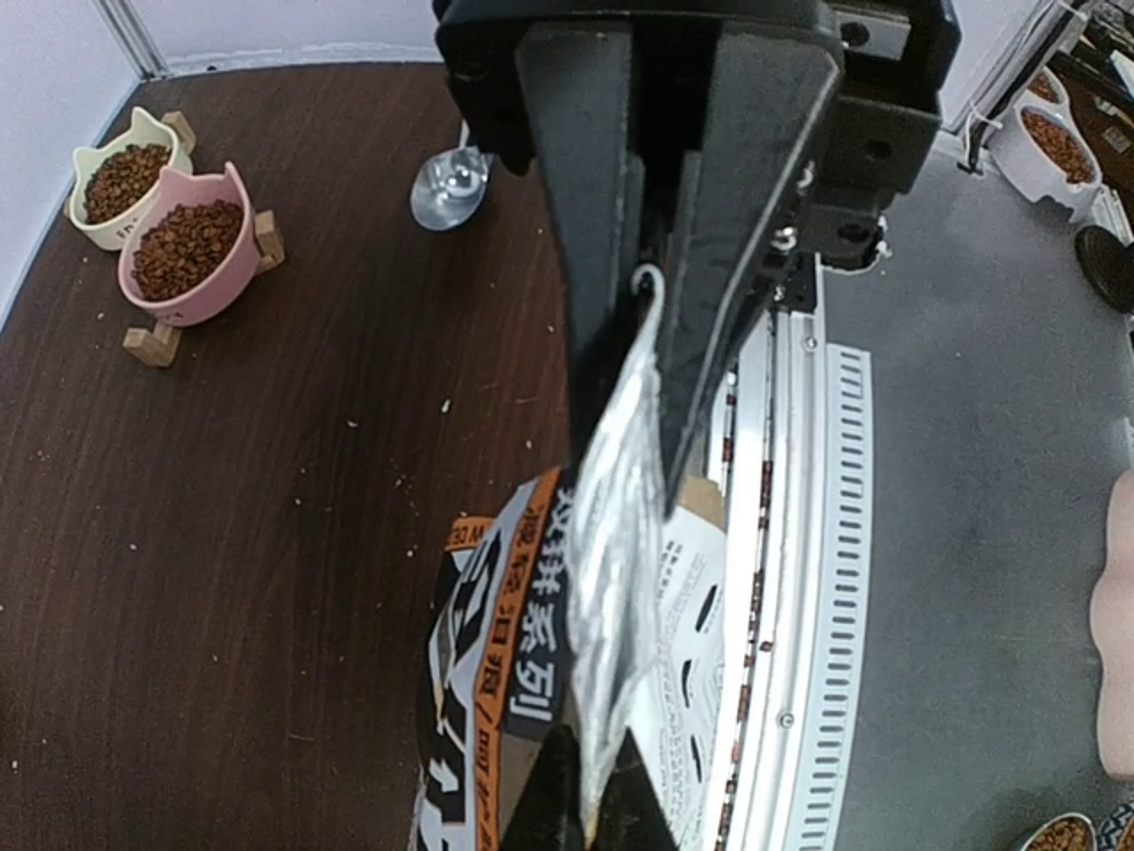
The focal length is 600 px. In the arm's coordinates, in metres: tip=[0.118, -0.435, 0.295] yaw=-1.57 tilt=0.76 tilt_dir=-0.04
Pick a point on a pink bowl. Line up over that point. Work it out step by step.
Pink bowl: at (222, 288)
Going straight down, the gripper lands at: (572, 672)
Offset right in the picture ≈ -0.270 m
Offset up in the picture ≈ 0.254 m
Picture right, in the arm's axes = (cos(yaw), sin(yaw)) = (cos(-1.57), sin(-1.57)) = (0.001, -1.000)
Picture up, in the arm's axes = (-sin(yaw), cos(yaw)) = (1.000, 0.001)
Move = offset right · picture right + offset up · picture up = -0.270 · (0.001, -1.000) + 0.254 · (1.000, 0.001) = (0.254, 0.270) m
Goal = tip + move = (0.118, -0.435) + (0.254, 0.270) = (0.372, -0.165) m
Length of the move = √(0.254² + 0.270²) = 0.371 m
Lined up to begin with (within 0.02 m)? 0.371 ≥ 0.02, so no
